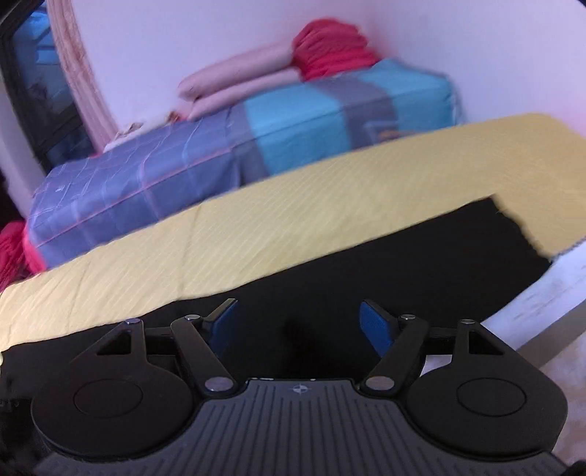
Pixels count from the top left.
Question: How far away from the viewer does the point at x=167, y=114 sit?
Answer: 1152 millimetres

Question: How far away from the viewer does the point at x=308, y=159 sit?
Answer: 772 millimetres

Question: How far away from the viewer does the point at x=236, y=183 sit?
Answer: 781 millimetres

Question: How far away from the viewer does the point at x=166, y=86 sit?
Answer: 1107 millimetres

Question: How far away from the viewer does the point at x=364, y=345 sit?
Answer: 153 millimetres

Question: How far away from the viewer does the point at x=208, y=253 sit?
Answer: 286 millimetres

